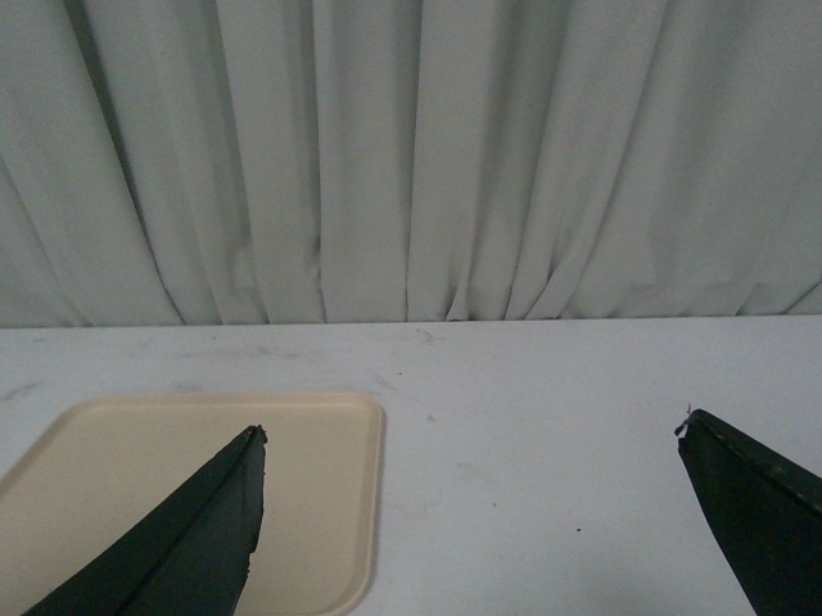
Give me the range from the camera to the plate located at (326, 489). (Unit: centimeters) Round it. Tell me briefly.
Around 41 centimeters.
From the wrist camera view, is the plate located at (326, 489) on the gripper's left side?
yes
